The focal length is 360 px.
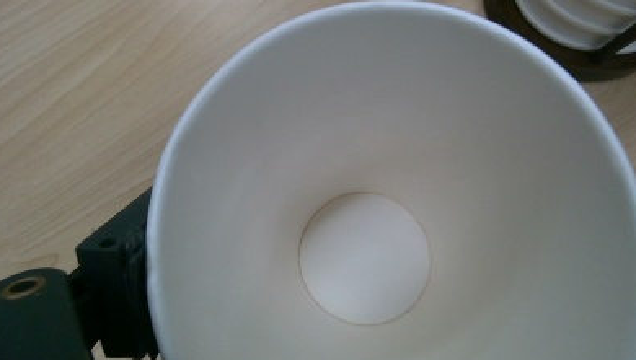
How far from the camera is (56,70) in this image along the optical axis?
7.64 inches

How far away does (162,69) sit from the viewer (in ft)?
0.636

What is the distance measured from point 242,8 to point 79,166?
0.122m

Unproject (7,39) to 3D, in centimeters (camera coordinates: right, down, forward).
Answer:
(-17.1, -7.7, 19.9)

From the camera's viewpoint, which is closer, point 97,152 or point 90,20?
point 97,152

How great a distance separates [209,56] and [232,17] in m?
0.028

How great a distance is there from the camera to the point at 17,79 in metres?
0.193

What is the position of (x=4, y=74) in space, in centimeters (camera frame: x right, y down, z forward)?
(-16.8, -5.7, 19.4)

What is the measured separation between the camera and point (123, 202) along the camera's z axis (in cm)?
17.4

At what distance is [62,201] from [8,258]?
3.3cm

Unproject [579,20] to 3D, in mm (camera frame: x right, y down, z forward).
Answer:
(125, -76, 164)

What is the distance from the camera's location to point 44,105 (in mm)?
188

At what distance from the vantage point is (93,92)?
0.190 meters

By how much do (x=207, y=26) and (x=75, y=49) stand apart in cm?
7.3

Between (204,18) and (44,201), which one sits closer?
(44,201)

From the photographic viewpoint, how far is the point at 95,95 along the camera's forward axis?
19.0 cm

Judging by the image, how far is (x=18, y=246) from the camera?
0.169 meters

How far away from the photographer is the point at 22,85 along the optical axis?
19.2cm

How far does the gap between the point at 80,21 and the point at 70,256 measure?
0.430ft

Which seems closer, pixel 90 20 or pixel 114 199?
pixel 114 199
